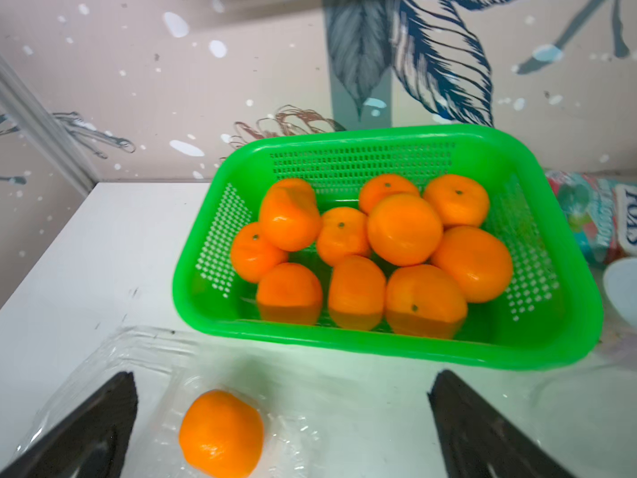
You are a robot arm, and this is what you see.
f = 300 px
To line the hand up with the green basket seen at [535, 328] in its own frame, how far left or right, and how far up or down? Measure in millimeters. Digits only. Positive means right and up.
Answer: (222, -116)
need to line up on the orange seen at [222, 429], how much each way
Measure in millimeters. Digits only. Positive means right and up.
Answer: (-53, -174)
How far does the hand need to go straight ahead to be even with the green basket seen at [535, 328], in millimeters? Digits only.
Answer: 136
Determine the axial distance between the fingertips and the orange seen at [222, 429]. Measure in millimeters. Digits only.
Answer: 87
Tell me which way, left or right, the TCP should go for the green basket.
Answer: right
